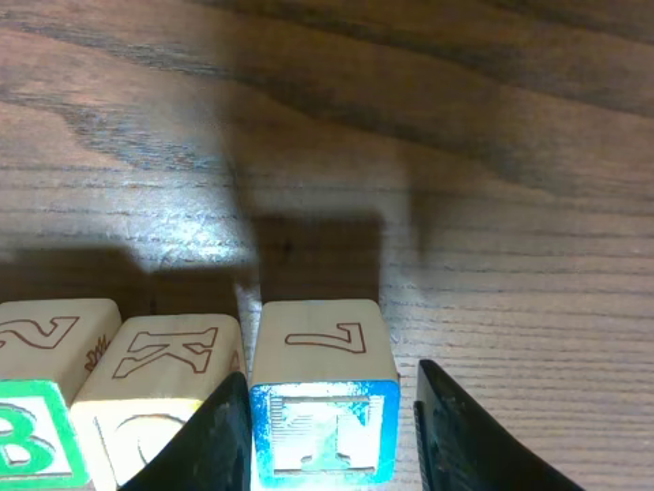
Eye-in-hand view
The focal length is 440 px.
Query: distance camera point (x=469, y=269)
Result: Around 11.2 cm.
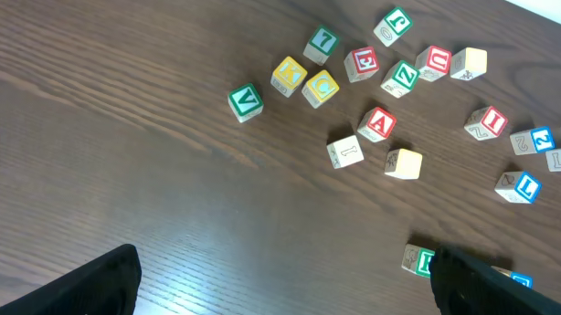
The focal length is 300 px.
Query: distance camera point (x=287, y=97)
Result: Around 36.9 cm.
